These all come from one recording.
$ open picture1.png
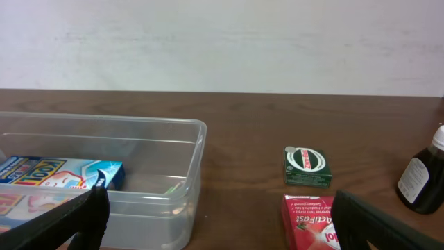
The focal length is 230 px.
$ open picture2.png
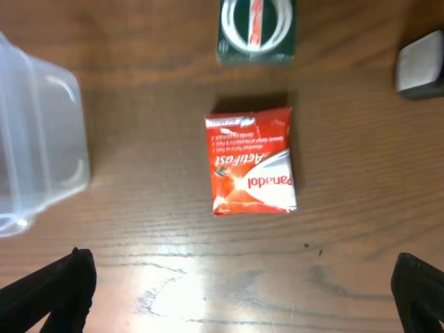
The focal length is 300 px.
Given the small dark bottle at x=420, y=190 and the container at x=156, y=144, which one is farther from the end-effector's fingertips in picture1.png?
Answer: the small dark bottle
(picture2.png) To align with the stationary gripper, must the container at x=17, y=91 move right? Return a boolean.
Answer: true
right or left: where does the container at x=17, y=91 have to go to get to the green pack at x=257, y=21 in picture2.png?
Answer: right
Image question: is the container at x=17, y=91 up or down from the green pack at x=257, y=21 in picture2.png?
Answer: down
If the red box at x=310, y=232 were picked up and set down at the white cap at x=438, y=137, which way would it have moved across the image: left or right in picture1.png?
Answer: right
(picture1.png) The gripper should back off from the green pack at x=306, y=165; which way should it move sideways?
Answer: left
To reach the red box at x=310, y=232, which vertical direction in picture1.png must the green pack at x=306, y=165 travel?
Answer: down
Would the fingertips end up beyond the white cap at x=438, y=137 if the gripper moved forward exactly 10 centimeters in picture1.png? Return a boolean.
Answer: false
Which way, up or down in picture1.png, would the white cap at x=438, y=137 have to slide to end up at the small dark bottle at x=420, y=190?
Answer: down
